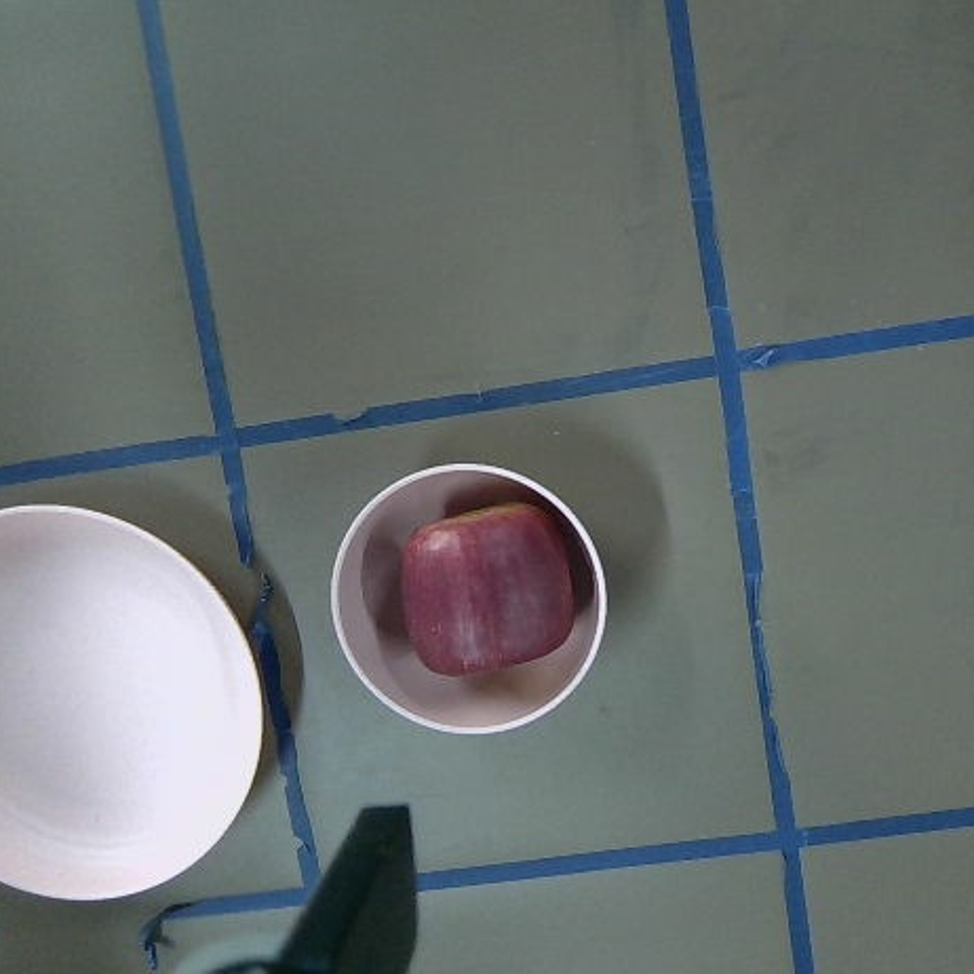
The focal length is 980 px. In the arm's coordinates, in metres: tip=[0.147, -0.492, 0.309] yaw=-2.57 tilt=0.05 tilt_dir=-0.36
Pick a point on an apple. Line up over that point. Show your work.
Apple: pixel (485, 572)
Going straight down, the gripper lands at: (684, 551)
Gap right in the picture ≈ -0.083 m
Gap up in the picture ≈ 0.002 m
Picture right, in the arm's axes = (cos(yaw), sin(yaw)) = (cos(-2.57), sin(-2.57)) = (-0.841, -0.541)
Picture up, in the arm's axes = (-sin(yaw), cos(yaw)) = (0.541, -0.841)
Move = gap right × picture right + gap up × picture up = -0.083 × (-0.841, -0.541) + 0.002 × (0.541, -0.841) = (0.071, 0.043) m
New position = tip + move = (0.147, -0.492) + (0.071, 0.043) = (0.218, -0.449) m
Length of the move = √(0.071² + 0.043²) = 0.083 m
Lined up to begin with (within 0.02 m)? 0.083 ≥ 0.02, so no
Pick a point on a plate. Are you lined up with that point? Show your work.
Plate: pixel (106, 677)
Going straight down, the gripper lands at: (684, 551)
Gap right in the picture ≈ -0.286 m
Gap up in the picture ≈ -0.059 m
Picture right, in the arm's axes = (cos(yaw), sin(yaw)) = (cos(-2.57), sin(-2.57)) = (-0.841, -0.541)
Picture up, in the arm's axes = (-sin(yaw), cos(yaw)) = (0.541, -0.841)
Move = gap right × picture right + gap up × picture up = -0.286 × (-0.841, -0.541) + (-0.059) × (0.541, -0.841) = (0.209, 0.204) m
New position = tip + move = (0.147, -0.492) + (0.209, 0.204) = (0.356, -0.288) m
Length of the move = √(0.209² + 0.204²) = 0.292 m
Lined up (within 0.02 m)? 0.292 ≥ 0.02, so no
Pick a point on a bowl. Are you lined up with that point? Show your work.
Bowl: pixel (509, 698)
Going straight down, the gripper lands at: (684, 551)
Gap right in the picture ≈ -0.079 m
Gap up in the picture ≈ -0.061 m
Picture right, in the arm's axes = (cos(yaw), sin(yaw)) = (cos(-2.57), sin(-2.57)) = (-0.841, -0.541)
Picture up, in the arm's axes = (-sin(yaw), cos(yaw)) = (0.541, -0.841)
Move = gap right × picture right + gap up × picture up = -0.079 × (-0.841, -0.541) + (-0.061) × (0.541, -0.841) = (0.033, 0.094) m
New position = tip + move = (0.147, -0.492) + (0.033, 0.094) = (0.180, -0.398) m
Length of the move = √(0.033² + 0.094²) = 0.100 m
Lined up (within 0.02 m)? 0.100 ≥ 0.02, so no
